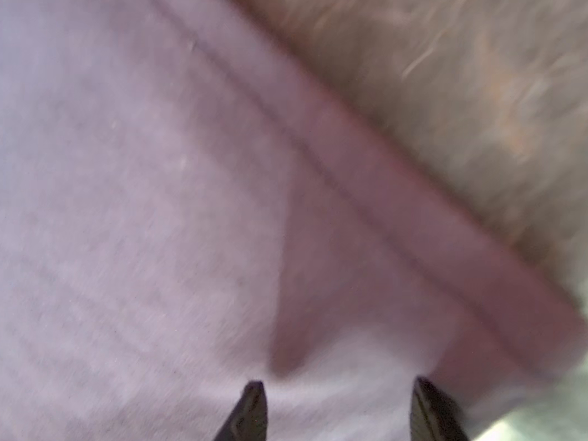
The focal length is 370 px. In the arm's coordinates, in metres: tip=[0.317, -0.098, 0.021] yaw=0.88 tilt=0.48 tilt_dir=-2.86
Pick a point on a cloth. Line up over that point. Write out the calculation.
Cloth: pixel (157, 231)
Going straight down, the gripper lands at: (356, 373)
Gap right in the picture ≈ -0.063 m
Gap up in the picture ≈ 0.034 m
Picture right, in the arm's axes = (cos(yaw), sin(yaw)) = (cos(0.88), sin(0.88)) = (0.637, 0.771)
Picture up, in the arm's axes = (-sin(yaw), cos(yaw)) = (-0.771, 0.637)
Move = gap right · picture right + gap up · picture up = -0.063 · (0.637, 0.771) + 0.034 · (-0.771, 0.637) = (-0.066, -0.027) m
Goal = tip + move = (0.317, -0.098) + (-0.066, -0.027) = (0.251, -0.125) m
Distance to move = √((-0.066)² + (-0.027)²) = 0.071 m
Lined up before the move (within 0.02 m)? 0.071 ≥ 0.02, so no
